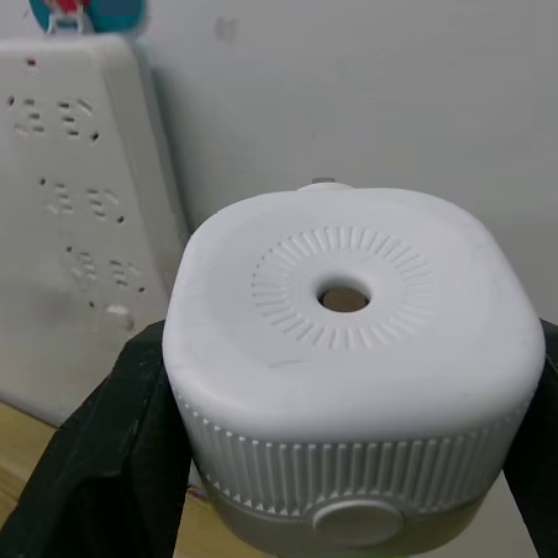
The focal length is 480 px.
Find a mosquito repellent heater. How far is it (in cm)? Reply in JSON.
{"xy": [354, 337], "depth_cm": 6.7}
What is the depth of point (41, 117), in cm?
23.7
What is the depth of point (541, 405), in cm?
7.1
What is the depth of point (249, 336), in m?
0.067
